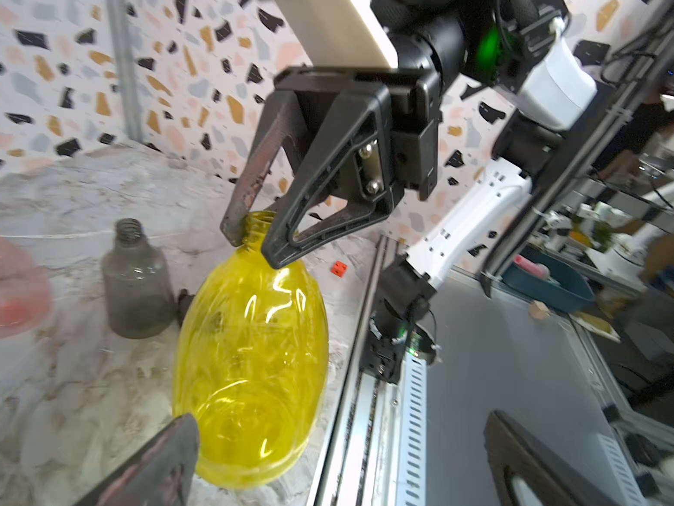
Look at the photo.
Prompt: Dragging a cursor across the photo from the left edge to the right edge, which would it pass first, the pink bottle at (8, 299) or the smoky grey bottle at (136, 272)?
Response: The pink bottle.

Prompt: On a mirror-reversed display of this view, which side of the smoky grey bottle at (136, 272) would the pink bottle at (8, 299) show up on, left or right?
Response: Right.

